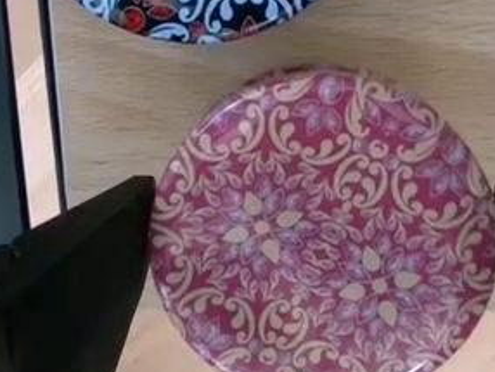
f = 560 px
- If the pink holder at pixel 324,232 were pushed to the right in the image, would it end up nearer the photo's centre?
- no
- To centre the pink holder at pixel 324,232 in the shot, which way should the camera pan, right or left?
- right
